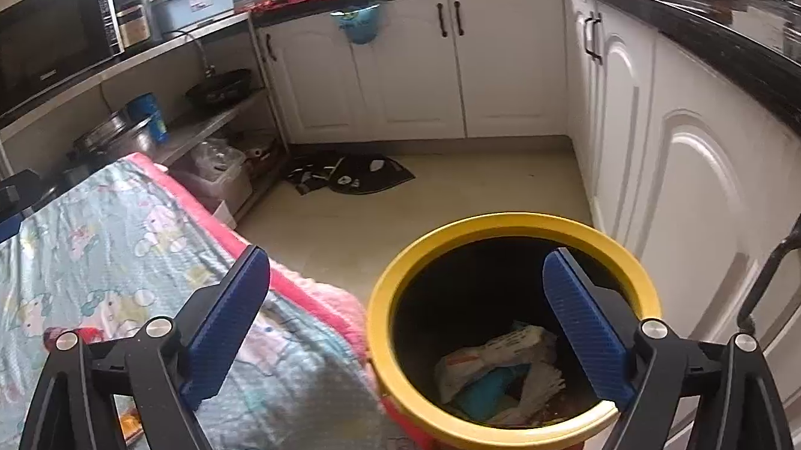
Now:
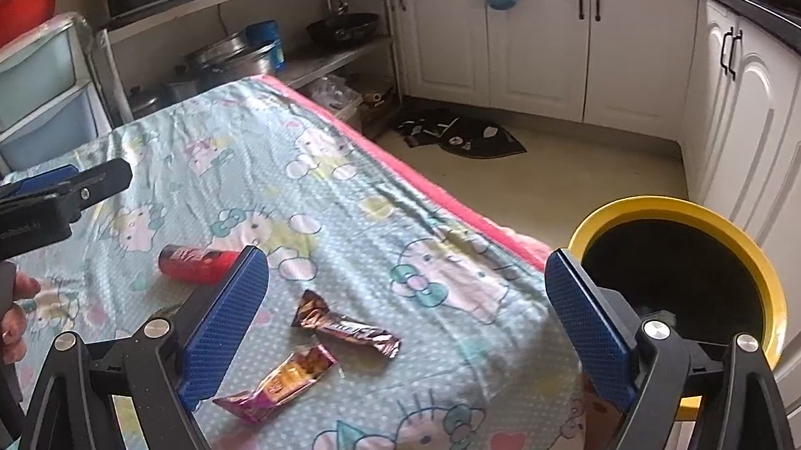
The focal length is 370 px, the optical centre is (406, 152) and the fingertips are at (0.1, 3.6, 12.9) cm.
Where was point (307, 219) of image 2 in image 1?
[146, 293]
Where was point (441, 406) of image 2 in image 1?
[232, 449]
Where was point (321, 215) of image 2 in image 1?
[156, 288]
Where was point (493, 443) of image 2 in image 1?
out of view
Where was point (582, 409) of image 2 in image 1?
[415, 446]
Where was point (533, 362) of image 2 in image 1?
[323, 409]
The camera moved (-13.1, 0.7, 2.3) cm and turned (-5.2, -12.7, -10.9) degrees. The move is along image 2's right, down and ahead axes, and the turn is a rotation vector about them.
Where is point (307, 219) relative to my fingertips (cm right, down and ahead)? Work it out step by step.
Same point in image 1: (146, 293)
Lens distortion: too large to triangulate
Estimated depth ≈ 34.8 cm
Right of the camera ≈ -9.7 cm
Down from the camera ≈ 6.6 cm
From the fingertips = (right, down, depth) - fingertips = (-9.7, 6.6, 34.8) - (0.1, 3.6, 12.9) = (-9.8, 3.0, 21.9) cm
Between the fingers? no
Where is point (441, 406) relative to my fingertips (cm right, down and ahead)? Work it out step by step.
Same point in image 1: (232, 449)
Lens distortion: too large to triangulate
Estimated depth ≈ 18.6 cm
Right of the camera ≈ 2.1 cm
Down from the camera ≈ 15.5 cm
From the fingertips = (right, down, depth) - fingertips = (2.1, 15.5, 18.6) - (0.1, 3.6, 12.9) = (2.0, 11.9, 5.7) cm
Between the fingers? no
